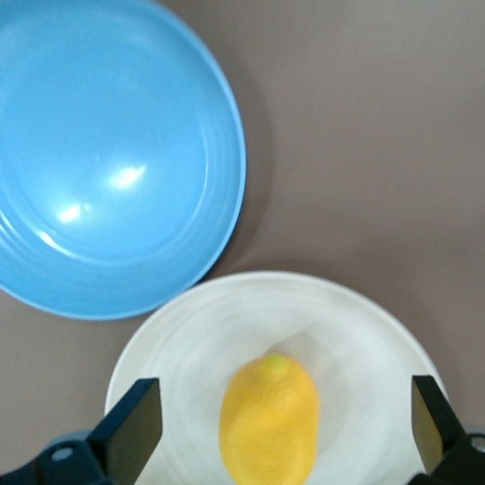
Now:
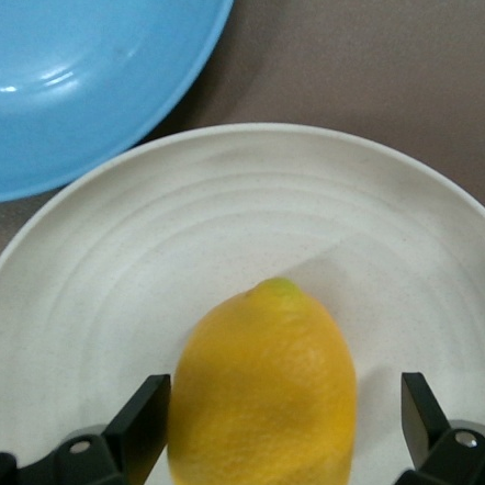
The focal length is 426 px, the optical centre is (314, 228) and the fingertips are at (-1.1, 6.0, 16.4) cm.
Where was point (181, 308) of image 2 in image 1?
[222, 363]
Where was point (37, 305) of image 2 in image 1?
[141, 370]
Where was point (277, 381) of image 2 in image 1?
[270, 412]
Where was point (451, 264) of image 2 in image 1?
[377, 336]
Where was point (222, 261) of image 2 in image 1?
[244, 336]
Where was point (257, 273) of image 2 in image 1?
[265, 342]
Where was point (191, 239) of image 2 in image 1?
[226, 325]
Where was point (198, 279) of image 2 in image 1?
[231, 346]
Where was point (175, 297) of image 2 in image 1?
[218, 357]
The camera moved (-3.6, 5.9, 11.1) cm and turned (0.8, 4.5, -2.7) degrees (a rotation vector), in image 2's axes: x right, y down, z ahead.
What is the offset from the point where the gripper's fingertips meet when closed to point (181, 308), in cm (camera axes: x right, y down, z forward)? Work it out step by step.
In image 1: (222, 363)
Lens distortion: small
Corrected for the turn = (222, 363) rotated by (-0.8, -4.5, 2.7) degrees = (179, 367)
Shift in y = 367 − 308 = 59 px
Pixels from centre = 367 − 228 = 139 px
Depth = (focal length × move down − pixels from centre × move ahead) / shift = (426 × 5.9 − 139 × 11.1) / 59 = (2513.4 − 1542.9) / 59 = 970.5 / 59 = 16.4 cm
Right of the camera = (x − centre x) × depth / focal length = (181 − 314) × 16.4 / 426 = -5.1 cm
Down from the camera = (y − centre y) × depth / focal length = (308 − 228) × 16.4 / 426 = 3.1 cm
Offset = (right, down, depth) − fingertips = (-5.1, 3.1, 16.4) − (-1.1, 6.0, 16.4) = (-4.0, -2.9, 0.0) cm
Between the fingers? no
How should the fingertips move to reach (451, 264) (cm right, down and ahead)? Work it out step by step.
In image 1: (377, 336)
Lens distortion: small
Corrected for the turn = (377, 336) rotated by (-0.8, -4.5, 2.7) degrees = (338, 344)
Shift in x = 338 − 451 = -113 px
Pixels from centre = 338 − 314 = 24 px
Depth = (focal length × move right − pixels from centre × move ahead) / shift = (426 × (-3.6) − 24 × 11.1) / (-113) = (-1533.6 − 266.4) / (-113) = -1800 / (-113) = 15.9 cm
Right of the camera = (x − centre x) × depth / focal length = (451 − 314) × 15.9 / 426 = 5.1 cm
Down from the camera = (y − centre y) × depth / focal length = (264 − 228) × 15.9 / 426 = 1.3 cm
Offset = (right, down, depth) − fingertips = (5.1, 1.3, 15.9) − (-1.1, 6.0, 16.4) = (6.2, -4.7, -0.5) cm
Between the fingers? no
